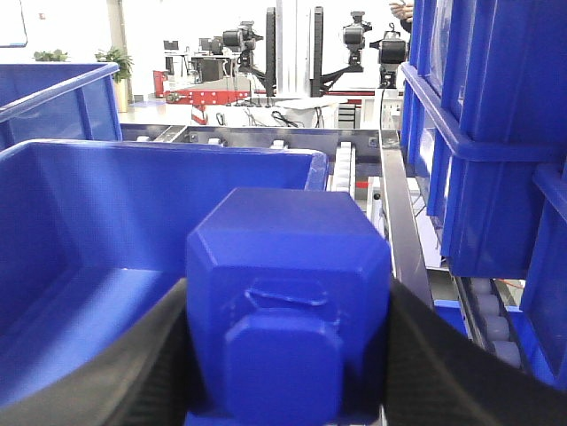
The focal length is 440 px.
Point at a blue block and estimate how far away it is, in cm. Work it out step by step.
Pixel: (288, 257)
Edge pixels: (187, 307), (387, 307)
Size in the image = 387 - 187 = 200 px
Real size ~ 4.3 cm
Distance = focal length * real size / size in the image = 440 * 4.3 / 200 = 9.5 cm
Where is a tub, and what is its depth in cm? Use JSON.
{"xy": [89, 223], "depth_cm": 54.2}
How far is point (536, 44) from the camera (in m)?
0.41
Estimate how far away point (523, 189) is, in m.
0.47
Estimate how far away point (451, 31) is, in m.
0.54
